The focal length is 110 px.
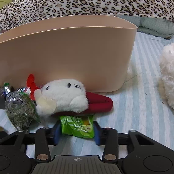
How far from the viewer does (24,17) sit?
0.608m

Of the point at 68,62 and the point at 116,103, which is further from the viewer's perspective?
the point at 116,103

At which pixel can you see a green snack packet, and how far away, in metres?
[77, 125], 0.140 metres

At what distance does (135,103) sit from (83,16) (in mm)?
252

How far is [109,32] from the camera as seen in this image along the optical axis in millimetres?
123

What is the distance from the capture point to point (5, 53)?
0.428ft

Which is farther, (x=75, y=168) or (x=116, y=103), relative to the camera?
(x=116, y=103)

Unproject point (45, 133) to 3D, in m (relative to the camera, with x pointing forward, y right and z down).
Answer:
(0.081, -0.033, 0.037)

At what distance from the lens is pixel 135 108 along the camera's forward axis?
0.176m

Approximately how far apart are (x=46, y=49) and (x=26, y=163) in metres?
0.127

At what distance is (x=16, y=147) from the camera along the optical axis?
5.5cm

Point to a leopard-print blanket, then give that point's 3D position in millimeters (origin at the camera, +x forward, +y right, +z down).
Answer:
(93,3), at (489, 43, -443)

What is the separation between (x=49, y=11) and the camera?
0.556 meters

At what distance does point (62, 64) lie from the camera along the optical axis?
0.497 ft

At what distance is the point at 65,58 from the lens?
0.145 metres

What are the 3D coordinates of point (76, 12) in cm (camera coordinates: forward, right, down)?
(54.2, -5.1, -42.4)

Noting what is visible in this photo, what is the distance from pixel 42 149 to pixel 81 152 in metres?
0.082

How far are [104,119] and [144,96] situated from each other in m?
0.092

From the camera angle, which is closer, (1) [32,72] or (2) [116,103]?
(1) [32,72]
